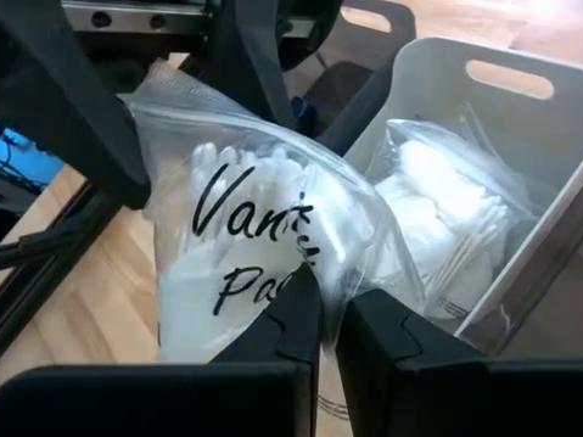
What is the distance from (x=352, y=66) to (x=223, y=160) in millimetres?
329

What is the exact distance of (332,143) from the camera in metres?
0.280

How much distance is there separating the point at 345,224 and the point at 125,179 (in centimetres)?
5.6

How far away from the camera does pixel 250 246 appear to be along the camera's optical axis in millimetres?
116

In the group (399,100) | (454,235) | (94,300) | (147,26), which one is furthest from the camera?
(94,300)

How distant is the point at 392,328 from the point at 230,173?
0.213 ft

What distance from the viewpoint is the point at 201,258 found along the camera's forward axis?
0.121 m

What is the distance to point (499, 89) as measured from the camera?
25.9cm

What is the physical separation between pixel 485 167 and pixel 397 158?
5.0cm

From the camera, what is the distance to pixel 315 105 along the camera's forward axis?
0.405 m

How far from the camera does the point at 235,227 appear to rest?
11.6 centimetres

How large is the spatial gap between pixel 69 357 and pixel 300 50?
40.4cm

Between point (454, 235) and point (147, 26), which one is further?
point (454, 235)

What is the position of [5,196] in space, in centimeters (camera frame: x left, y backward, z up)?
(99.6, -137.9, 7.6)

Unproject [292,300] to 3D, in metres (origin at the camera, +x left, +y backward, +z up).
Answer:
(0.000, -0.081, -0.017)

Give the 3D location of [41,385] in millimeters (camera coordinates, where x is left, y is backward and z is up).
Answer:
(21, -34, -14)

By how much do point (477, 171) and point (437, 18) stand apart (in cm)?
22.5

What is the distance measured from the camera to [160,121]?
120mm

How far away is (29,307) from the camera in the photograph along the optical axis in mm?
483

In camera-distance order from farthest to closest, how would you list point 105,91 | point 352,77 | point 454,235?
point 352,77 → point 454,235 → point 105,91

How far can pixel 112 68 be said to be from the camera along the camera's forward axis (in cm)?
16.1

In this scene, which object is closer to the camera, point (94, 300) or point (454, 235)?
point (454, 235)

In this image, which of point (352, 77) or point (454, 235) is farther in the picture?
point (352, 77)
